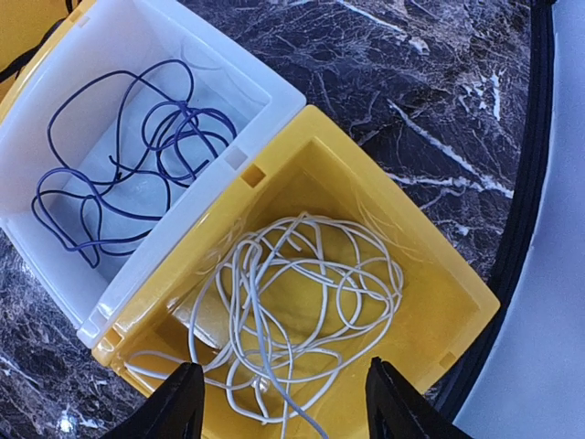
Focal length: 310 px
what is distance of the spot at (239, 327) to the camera 17.1 cm
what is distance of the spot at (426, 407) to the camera 6.4 cm
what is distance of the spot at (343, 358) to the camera 17.8 cm
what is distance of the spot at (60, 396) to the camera 19.4 cm
